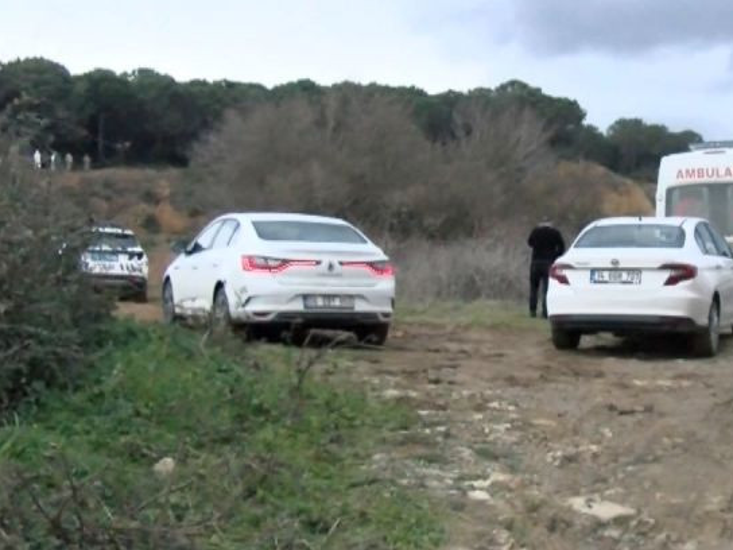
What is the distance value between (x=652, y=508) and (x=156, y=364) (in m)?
3.72

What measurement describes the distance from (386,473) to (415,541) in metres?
1.42

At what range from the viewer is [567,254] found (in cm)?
1464

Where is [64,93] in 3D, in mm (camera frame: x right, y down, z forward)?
(-3590, -2178, 18012)

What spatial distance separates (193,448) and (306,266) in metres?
6.26

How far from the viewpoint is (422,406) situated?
10.8 meters

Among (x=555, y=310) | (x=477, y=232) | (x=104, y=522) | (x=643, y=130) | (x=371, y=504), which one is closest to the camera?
(x=104, y=522)

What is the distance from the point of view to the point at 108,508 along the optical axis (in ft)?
21.4

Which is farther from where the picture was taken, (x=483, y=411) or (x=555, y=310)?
(x=555, y=310)

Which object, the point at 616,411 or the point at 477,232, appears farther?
the point at 477,232

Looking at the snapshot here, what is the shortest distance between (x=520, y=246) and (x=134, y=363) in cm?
2521

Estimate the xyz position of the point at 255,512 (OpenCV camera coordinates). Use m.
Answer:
(-0.53, 1.15, 7.19)

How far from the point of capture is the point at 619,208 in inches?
2281

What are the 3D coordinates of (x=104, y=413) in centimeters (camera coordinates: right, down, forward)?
(-150, 80, 871)

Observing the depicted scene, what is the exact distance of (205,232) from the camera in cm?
1623

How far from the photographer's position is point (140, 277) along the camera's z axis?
2068 cm

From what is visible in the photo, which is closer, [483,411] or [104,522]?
[104,522]

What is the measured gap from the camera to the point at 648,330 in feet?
46.5

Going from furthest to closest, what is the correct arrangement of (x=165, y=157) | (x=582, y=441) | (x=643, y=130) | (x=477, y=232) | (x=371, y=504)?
(x=643, y=130)
(x=165, y=157)
(x=477, y=232)
(x=582, y=441)
(x=371, y=504)

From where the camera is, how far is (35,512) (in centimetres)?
626

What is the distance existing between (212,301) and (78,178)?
14.2 ft

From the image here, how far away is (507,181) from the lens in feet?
168

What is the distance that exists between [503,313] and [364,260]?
7542mm
